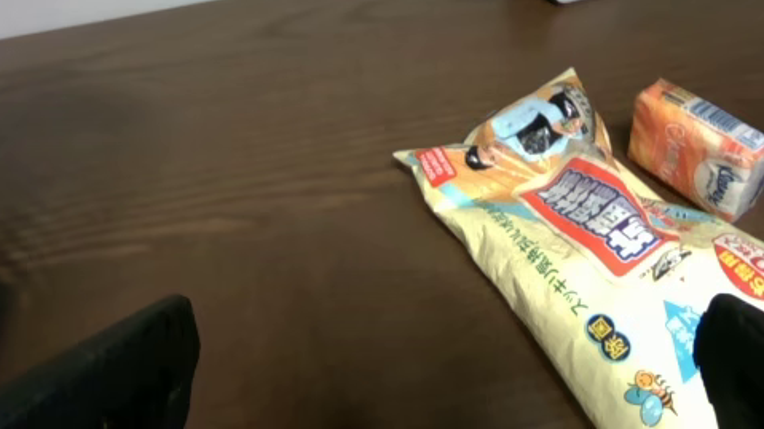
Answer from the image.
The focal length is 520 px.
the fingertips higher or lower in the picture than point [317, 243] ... lower
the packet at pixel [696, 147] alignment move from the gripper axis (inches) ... right 5.4, down 2.0
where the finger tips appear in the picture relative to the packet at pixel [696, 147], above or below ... below
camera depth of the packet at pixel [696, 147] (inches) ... 10.8
